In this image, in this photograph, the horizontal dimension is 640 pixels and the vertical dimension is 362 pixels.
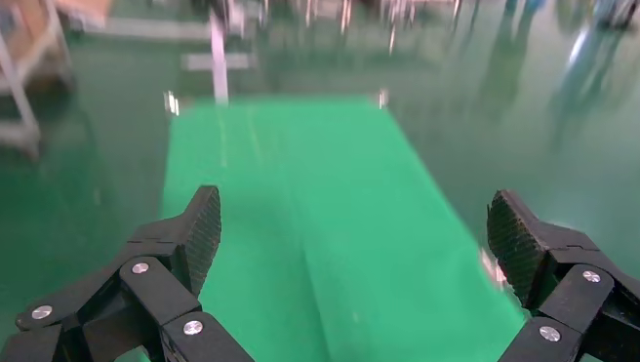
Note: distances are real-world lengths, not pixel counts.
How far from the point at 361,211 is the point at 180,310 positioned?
773 mm

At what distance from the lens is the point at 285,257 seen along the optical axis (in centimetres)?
76.8

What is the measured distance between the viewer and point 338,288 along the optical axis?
715mm

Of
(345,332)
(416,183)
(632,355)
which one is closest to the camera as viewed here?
(632,355)

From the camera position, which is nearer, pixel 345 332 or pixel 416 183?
pixel 345 332

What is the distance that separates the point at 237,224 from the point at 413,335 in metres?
0.384

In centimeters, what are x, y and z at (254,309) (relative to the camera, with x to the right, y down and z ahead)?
(-10.5, 20.6, 68.5)

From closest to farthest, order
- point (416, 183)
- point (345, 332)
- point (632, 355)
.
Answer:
1. point (632, 355)
2. point (345, 332)
3. point (416, 183)

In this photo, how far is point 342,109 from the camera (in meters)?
1.144

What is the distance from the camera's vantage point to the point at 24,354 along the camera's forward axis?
78 mm

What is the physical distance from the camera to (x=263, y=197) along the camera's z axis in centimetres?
88.6

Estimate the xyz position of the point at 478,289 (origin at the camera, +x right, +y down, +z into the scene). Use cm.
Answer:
(26.5, 18.1, 70.4)

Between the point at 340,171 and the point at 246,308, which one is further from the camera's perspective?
the point at 340,171

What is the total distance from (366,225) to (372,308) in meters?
0.184

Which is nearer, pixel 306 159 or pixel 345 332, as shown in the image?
pixel 345 332

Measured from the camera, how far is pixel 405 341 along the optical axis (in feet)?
2.072

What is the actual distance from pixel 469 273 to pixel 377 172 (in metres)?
0.308

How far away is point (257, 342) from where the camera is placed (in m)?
0.641

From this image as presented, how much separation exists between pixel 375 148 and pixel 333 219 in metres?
0.253

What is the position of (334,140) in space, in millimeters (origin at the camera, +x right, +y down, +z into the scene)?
(35, -97, 1035)

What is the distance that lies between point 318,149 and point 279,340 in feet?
1.587

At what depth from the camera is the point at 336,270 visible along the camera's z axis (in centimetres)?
74.3

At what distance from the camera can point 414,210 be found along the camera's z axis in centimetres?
85.2
